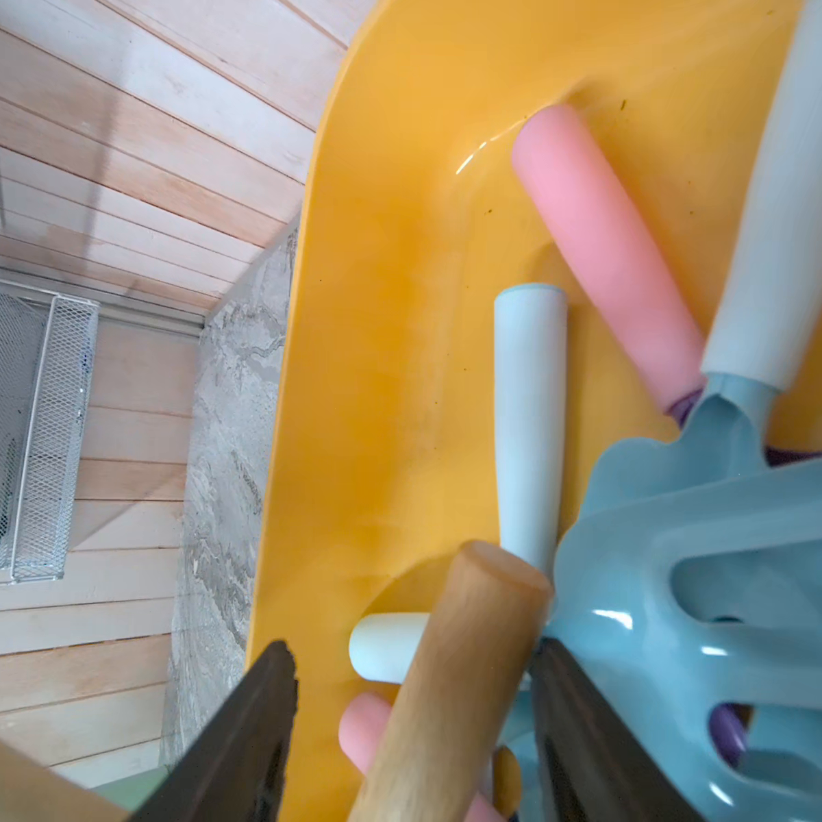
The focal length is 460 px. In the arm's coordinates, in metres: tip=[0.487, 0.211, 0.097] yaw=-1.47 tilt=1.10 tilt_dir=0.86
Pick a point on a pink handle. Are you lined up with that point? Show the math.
Pink handle: at (573, 186)
Going straight down, the gripper lands at: (419, 667)
Error right in the image: about 0.015 m
Error up in the image: about 0.119 m
Image right, in the arm's axes = (cos(yaw), sin(yaw)) = (cos(-1.47), sin(-1.47)) = (0.101, -0.995)
Image up, in the arm's axes = (-sin(yaw), cos(yaw)) = (0.995, 0.101)
Move = error right * image right + error up * image up = 0.015 * (0.101, -0.995) + 0.119 * (0.995, 0.101) = (0.120, -0.003) m
Target = tip + move = (0.487, 0.211) + (0.120, -0.003) = (0.607, 0.208) m
Length of the move = sqrt(0.120^2 + (-0.003)^2) = 0.120 m
Lined up (within 0.02 m)? 0.120 >= 0.02, so no
